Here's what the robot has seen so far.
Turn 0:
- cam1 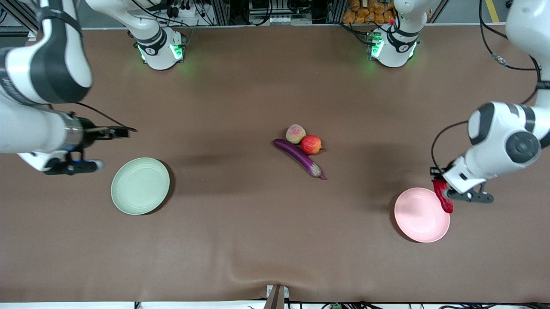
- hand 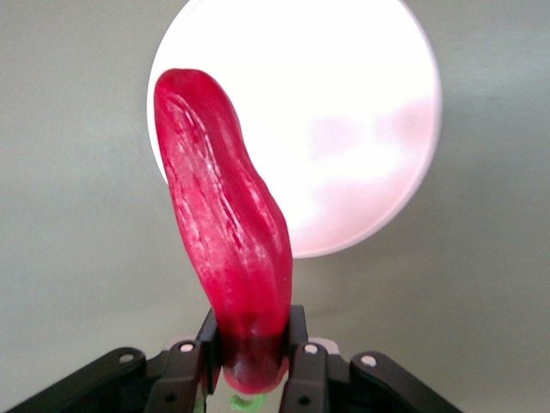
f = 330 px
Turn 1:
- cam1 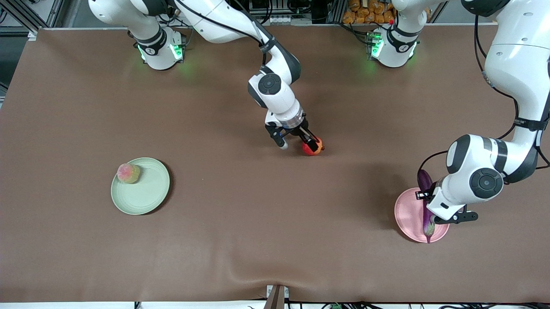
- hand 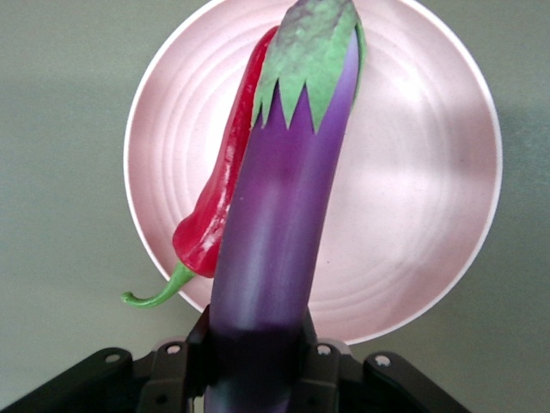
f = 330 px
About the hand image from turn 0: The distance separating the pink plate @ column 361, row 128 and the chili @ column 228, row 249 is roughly 17.0 centimetres.
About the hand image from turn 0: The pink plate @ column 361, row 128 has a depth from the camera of 24.3 centimetres.
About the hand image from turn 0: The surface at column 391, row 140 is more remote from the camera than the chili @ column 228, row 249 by 13.0 centimetres.
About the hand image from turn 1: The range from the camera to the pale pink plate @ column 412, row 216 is 18.7 centimetres.
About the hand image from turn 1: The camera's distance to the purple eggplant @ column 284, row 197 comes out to 11.3 centimetres.
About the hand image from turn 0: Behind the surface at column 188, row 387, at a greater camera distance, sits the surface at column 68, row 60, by 15.8 centimetres.
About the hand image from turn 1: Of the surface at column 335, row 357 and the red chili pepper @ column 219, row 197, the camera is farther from the red chili pepper @ column 219, row 197.
